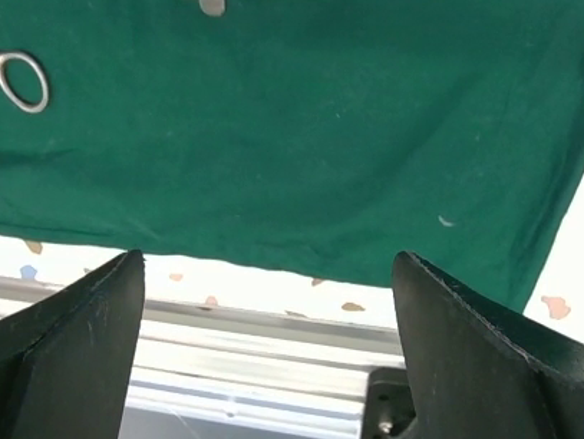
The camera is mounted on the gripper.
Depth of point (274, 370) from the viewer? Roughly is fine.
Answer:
Close to 0.35 m.
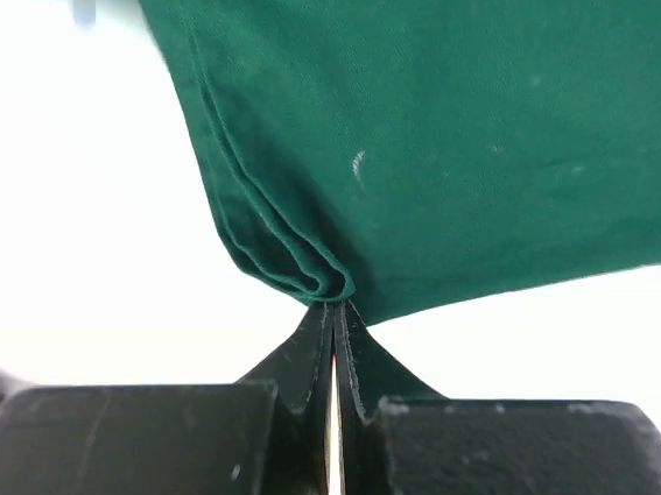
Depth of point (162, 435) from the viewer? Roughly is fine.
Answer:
Close to 0.03 m.
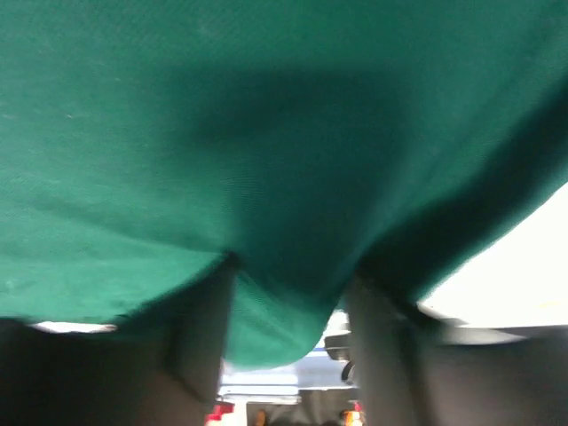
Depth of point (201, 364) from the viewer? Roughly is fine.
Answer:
Close to 0.09 m.
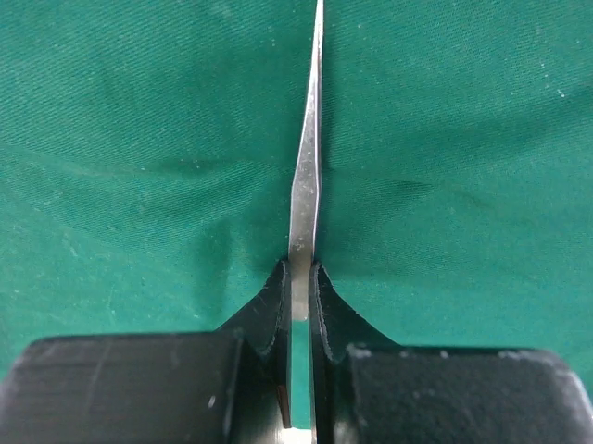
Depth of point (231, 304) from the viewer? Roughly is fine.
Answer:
Close to 0.17 m.
